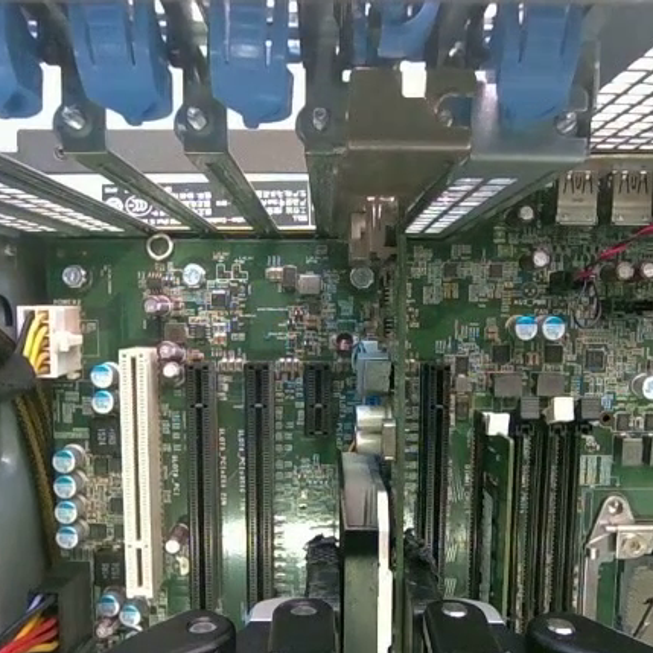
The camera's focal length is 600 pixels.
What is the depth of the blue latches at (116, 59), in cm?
8.1
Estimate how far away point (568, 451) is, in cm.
21.3
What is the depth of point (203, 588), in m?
0.217
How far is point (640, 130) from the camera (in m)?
0.151
